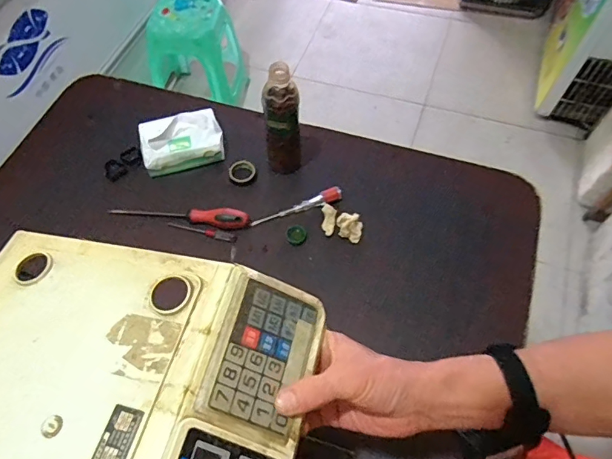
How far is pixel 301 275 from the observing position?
0.711 meters

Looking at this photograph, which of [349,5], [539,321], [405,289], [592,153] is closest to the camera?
[405,289]

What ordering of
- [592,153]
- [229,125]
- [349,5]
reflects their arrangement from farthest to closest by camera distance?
[349,5] > [592,153] > [229,125]

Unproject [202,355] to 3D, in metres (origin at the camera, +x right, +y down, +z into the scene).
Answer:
(-0.081, 0.098, 0.344)

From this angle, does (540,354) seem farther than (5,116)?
No

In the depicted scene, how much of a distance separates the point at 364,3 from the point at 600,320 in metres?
1.689

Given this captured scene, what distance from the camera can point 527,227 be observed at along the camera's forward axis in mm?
763

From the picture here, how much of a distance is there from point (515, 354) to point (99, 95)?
2.935 feet

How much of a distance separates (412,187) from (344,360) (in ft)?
1.613

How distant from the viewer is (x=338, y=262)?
2.386 feet

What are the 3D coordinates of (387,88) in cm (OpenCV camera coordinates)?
(33.4, -59.0, 190.3)

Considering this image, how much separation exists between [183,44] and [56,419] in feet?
4.842

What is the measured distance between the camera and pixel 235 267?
1.264ft

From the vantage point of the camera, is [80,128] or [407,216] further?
[80,128]

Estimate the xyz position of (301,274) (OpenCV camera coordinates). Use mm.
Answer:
(-9, 71, 712)

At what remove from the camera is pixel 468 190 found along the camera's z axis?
0.798 m

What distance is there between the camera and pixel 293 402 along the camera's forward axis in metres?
0.339

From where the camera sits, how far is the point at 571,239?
66.75 inches

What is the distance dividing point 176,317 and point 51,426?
119 mm

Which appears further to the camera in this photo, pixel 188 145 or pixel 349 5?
pixel 349 5

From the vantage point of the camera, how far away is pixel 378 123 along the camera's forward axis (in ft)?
6.538

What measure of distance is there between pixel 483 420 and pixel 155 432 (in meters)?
0.257

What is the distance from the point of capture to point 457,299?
0.707 meters
